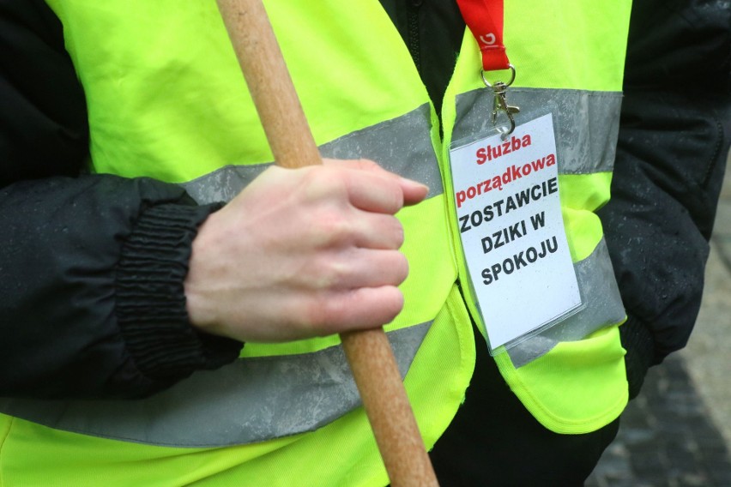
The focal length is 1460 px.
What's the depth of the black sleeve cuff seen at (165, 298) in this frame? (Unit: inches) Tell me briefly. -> 28 in or so.
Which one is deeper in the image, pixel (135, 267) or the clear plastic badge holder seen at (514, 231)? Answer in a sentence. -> The clear plastic badge holder seen at (514, 231) is farther.
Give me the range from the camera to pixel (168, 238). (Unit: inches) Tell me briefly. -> About 28 in from the camera.
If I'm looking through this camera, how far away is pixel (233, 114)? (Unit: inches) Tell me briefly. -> 31 in or so.
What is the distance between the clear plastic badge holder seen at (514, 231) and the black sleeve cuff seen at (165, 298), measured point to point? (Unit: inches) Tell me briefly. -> Somewhere around 10 in.
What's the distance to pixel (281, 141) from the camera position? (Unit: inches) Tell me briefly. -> About 28 in from the camera.
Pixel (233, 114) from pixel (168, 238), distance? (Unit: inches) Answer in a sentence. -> I get 4 in.
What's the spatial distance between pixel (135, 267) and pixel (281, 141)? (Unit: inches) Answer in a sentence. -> They're about 4 in apart.
